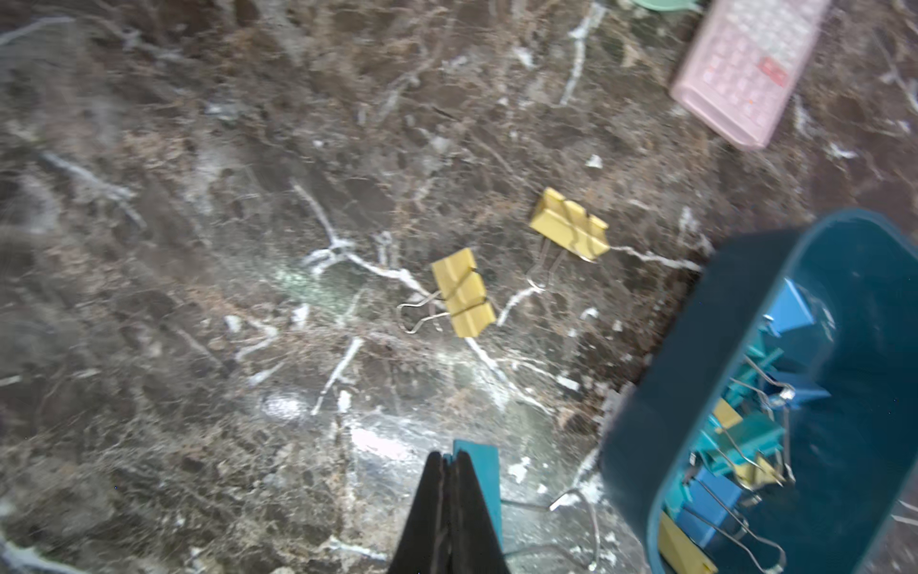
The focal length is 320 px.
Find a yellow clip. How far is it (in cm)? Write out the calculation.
Pixel: (562, 222)
Edge pixels: (560, 246), (584, 207)
Span in pixels = sqrt((584 - 560)^2 + (246 - 207)^2) = 46 px
Physical span ≈ 3.1 cm
Depth = focal length * physical span / span in pixels = 320 * 3.1 / 46 = 21.6 cm
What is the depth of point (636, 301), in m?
0.241
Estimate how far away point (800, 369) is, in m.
0.263
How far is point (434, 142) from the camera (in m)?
0.210
